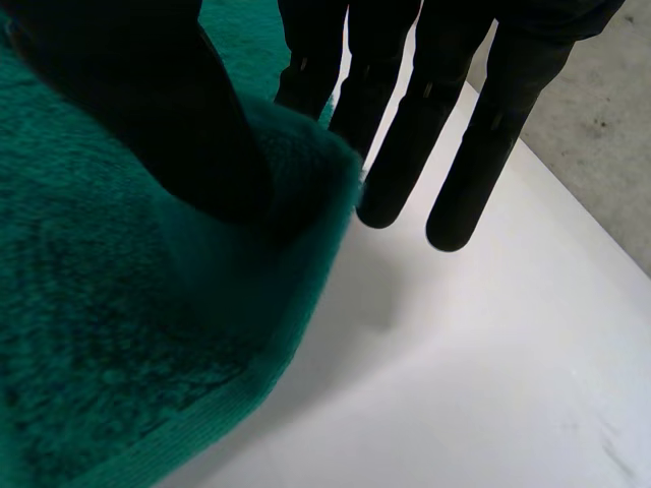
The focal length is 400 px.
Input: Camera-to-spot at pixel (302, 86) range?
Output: 13.2 cm
